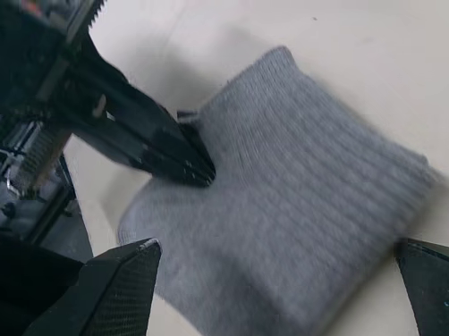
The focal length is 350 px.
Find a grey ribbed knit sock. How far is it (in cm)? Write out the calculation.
Location: (313, 196)
Edge pixels: (184, 315), (349, 113)
Span in pixels = √((349 - 184)² + (315 - 113)²) = 261 px
Actual span ≈ 8.8 cm
Depth = focal length × actual span / span in pixels = 350 × 8.8 / 261 = 11.8 cm
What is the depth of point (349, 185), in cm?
10.2
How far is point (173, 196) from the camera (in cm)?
15.1
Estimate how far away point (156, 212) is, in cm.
15.2
